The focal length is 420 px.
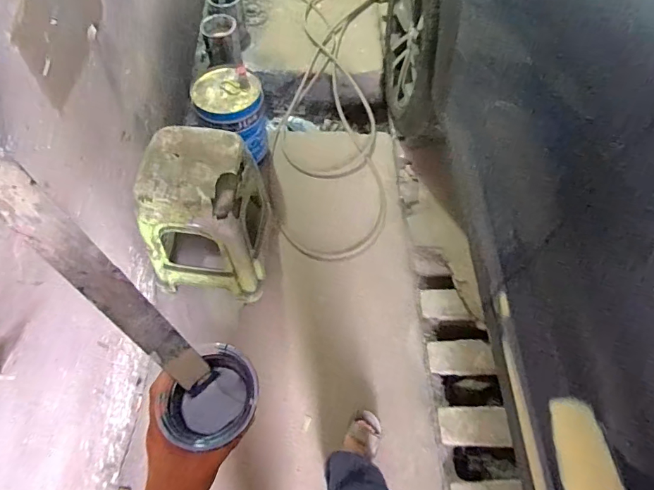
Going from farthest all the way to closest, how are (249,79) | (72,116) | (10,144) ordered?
(249,79) → (72,116) → (10,144)

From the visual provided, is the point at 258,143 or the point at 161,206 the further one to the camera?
the point at 258,143

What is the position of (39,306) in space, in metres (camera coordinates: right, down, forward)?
(-0.613, 0.132, 0.868)

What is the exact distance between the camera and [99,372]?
112.5 cm

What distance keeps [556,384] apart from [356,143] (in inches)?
53.29

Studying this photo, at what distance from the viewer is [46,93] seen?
36.41 inches

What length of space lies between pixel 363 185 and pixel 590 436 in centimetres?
131.1

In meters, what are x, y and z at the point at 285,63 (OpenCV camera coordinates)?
(-0.213, -0.923, 2.136)

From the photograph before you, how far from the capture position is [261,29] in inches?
89.00

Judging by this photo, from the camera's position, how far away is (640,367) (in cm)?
74.7

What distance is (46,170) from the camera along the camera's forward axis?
87.8cm

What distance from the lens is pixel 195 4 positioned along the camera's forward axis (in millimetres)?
2174

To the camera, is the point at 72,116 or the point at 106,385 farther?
the point at 106,385

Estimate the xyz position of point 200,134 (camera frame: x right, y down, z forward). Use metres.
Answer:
(-0.381, -0.333, 1.246)

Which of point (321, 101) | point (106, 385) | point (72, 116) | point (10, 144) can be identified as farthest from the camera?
point (321, 101)

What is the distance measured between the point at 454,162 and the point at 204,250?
0.92 metres

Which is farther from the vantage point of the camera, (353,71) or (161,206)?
(353,71)

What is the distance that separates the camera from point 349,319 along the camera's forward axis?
1.46 meters

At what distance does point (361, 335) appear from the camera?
1440 mm

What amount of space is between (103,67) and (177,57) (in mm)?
797

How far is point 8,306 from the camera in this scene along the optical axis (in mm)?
776

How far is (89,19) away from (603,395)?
1.48m

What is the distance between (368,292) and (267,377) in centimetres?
45.4
